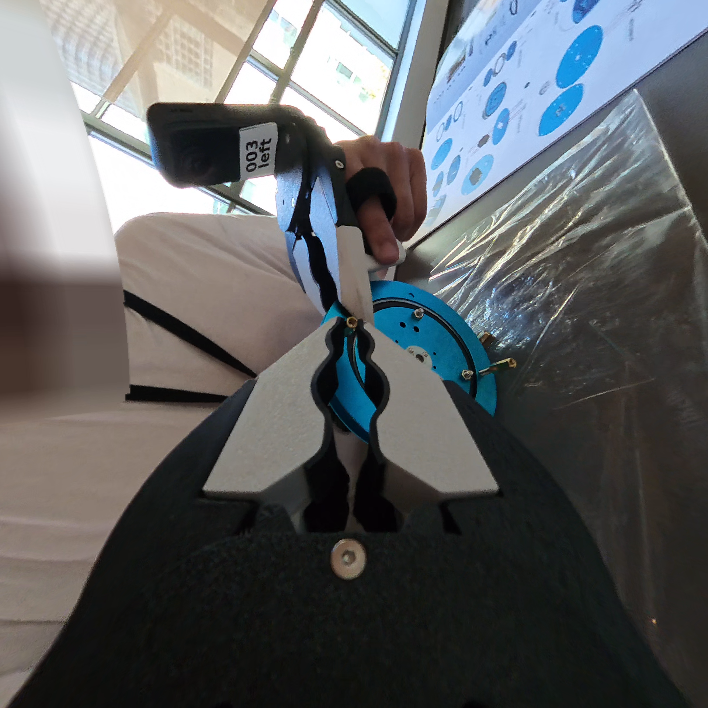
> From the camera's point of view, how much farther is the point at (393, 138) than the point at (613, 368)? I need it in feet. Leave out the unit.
7.2
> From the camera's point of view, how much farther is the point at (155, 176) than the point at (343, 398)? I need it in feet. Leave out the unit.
5.4
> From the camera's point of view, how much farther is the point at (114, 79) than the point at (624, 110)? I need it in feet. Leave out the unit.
4.9
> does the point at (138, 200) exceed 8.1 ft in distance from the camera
no
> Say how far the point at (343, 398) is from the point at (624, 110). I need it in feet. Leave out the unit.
0.8
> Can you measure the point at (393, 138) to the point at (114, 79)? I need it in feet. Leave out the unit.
5.9
